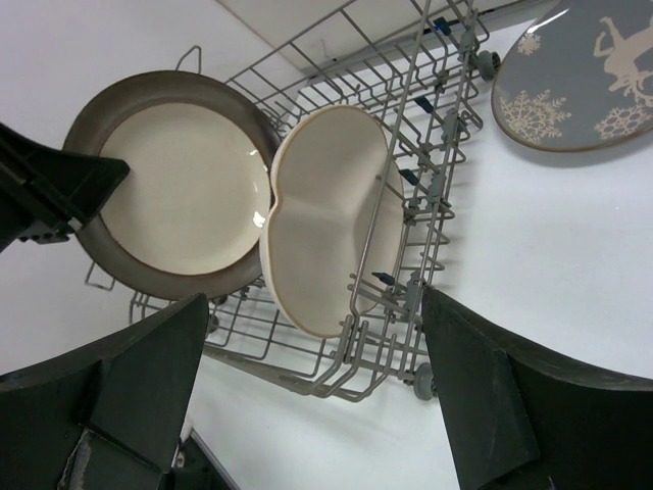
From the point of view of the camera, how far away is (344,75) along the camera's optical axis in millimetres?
729

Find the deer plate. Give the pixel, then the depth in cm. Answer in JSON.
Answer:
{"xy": [582, 70], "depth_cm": 41.3}

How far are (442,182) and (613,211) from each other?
14.8 centimetres

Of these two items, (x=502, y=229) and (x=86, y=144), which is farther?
(x=502, y=229)

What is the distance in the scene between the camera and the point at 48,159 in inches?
12.00

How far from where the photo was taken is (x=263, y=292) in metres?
0.649

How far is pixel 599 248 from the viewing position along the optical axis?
0.343 meters

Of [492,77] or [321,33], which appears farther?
[321,33]

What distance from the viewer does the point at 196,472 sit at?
0.574m

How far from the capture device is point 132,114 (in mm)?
361

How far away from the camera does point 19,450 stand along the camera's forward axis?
0.197ft

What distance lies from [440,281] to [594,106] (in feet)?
0.747

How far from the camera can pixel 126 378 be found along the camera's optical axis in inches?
3.52

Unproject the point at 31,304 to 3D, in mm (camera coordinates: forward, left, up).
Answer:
(661, 493, -94)

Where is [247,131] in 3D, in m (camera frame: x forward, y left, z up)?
(0.403, 0.081, 0.117)

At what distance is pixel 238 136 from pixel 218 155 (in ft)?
0.092

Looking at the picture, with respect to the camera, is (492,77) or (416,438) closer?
(416,438)

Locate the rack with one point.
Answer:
(429, 183)

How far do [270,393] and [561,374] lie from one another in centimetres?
54.6
